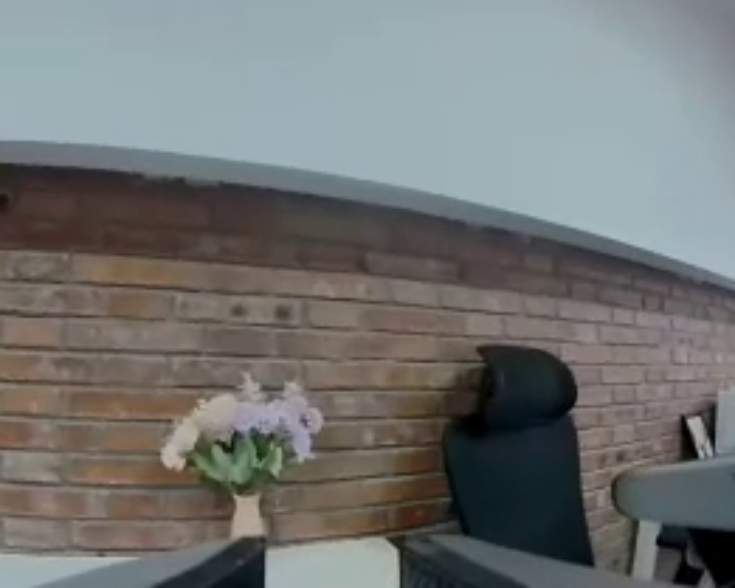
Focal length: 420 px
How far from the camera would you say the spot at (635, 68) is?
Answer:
About 1.229 m
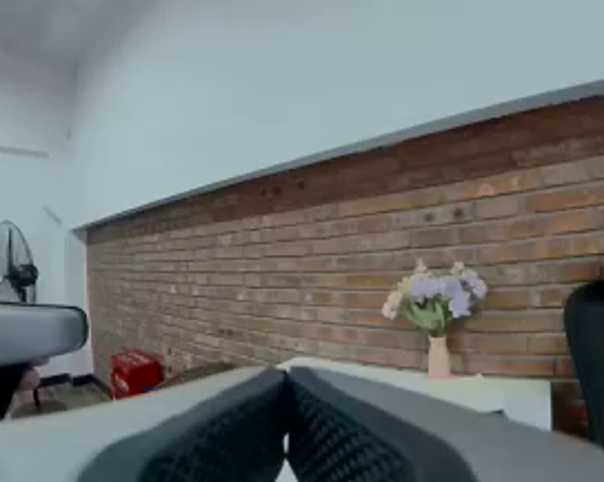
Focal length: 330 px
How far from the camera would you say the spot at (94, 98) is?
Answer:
About 2.396 m
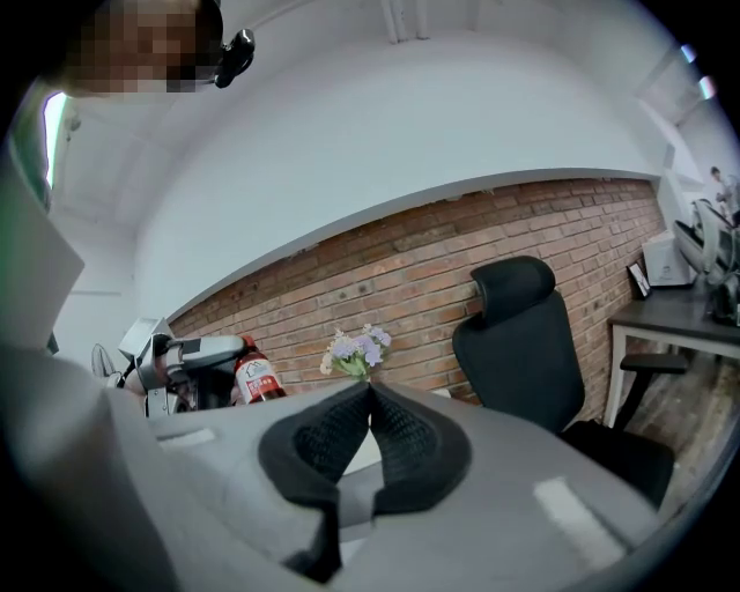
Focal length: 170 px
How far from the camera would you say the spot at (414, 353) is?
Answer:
About 0.616 m
